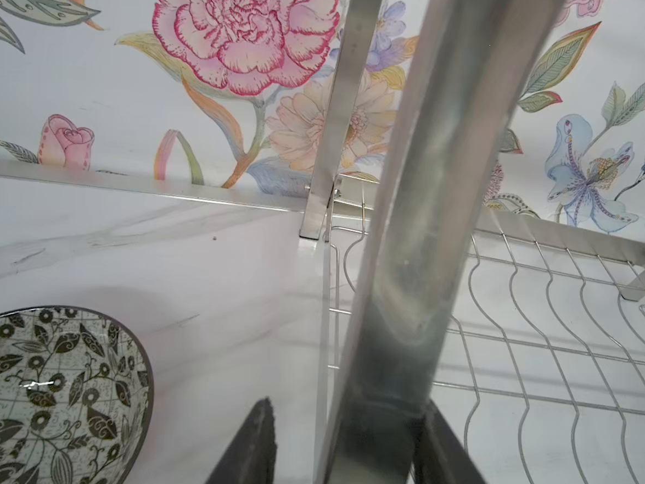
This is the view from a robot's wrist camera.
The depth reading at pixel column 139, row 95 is 358 mm.
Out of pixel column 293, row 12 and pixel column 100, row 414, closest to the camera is pixel column 100, row 414.
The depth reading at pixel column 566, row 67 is 371 mm.
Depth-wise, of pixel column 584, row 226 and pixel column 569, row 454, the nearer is pixel column 569, row 454.
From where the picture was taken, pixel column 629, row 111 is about 412 mm away.
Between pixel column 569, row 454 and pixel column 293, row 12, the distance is 403 mm.
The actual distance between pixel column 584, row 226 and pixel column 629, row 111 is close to 173 mm.
